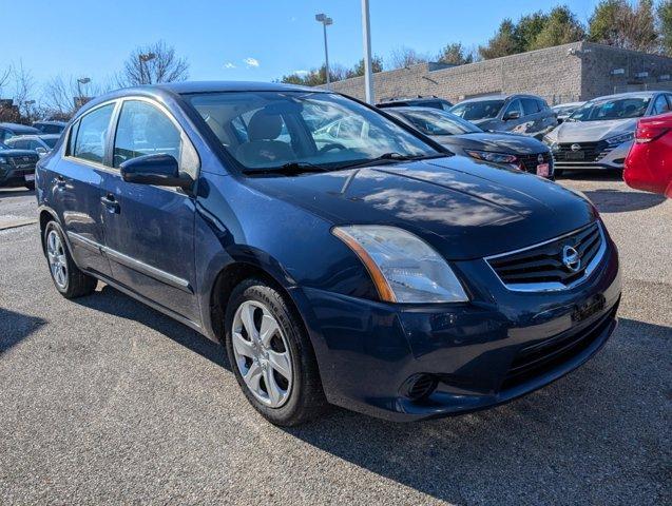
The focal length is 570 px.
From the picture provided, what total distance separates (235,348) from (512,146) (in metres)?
5.63

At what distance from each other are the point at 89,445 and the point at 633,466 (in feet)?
7.81

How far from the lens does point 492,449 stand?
2.46 metres

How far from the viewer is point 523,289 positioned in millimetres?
2236

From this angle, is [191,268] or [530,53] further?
[530,53]

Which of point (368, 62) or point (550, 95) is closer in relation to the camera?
point (368, 62)

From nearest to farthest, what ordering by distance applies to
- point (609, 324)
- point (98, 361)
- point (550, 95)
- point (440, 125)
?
point (609, 324), point (98, 361), point (440, 125), point (550, 95)

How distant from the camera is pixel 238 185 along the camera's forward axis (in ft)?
9.08

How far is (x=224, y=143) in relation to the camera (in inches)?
119

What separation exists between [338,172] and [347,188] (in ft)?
1.04

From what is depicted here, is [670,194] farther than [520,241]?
Yes

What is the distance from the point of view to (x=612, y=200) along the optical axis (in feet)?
26.3

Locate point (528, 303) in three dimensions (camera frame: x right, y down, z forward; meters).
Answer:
(0.74, 0.19, 2.21)

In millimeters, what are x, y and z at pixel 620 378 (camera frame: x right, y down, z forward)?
(1483, 656, 2984)

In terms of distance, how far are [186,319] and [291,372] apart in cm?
97

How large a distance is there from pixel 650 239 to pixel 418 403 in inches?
179

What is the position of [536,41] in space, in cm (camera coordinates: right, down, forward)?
(1879, -1983, 5375)

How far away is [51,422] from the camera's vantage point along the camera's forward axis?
294cm

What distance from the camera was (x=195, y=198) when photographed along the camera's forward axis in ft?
9.63

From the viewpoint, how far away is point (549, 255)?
238 cm

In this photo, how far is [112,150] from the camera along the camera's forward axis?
386 cm

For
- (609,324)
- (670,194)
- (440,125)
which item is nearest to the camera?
(609,324)

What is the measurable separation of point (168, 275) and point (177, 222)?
34 cm
